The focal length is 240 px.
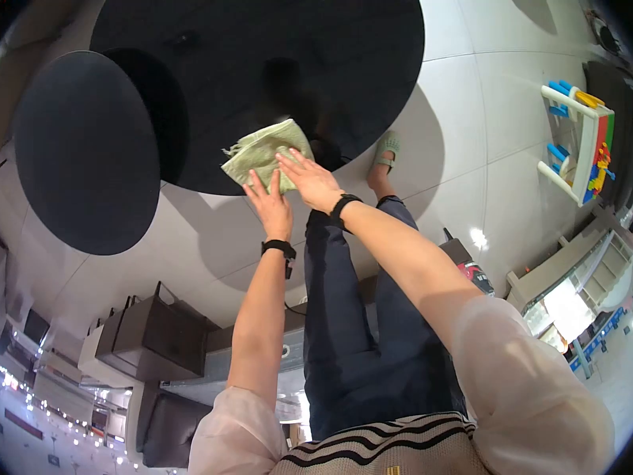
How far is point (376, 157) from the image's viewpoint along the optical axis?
0.906 metres

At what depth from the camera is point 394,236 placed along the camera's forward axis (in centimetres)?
30.7

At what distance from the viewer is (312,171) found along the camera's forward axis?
484 millimetres

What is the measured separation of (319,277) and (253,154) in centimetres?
33.9

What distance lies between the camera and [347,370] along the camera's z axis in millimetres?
441

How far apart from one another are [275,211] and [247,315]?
23.3cm

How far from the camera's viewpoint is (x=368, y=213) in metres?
0.358

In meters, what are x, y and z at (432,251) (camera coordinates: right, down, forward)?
(0.137, 0.016, 0.265)

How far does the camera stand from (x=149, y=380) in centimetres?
138.4

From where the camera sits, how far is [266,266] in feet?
1.358

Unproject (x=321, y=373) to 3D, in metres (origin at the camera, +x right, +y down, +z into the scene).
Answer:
(0.011, 0.291, 0.464)

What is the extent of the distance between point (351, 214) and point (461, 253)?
3.102ft

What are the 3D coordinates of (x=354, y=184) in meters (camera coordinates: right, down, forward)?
(0.170, -0.237, 1.062)

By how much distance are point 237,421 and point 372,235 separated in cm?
28.7

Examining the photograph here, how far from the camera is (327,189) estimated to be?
45.2cm

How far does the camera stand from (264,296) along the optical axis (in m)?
0.361
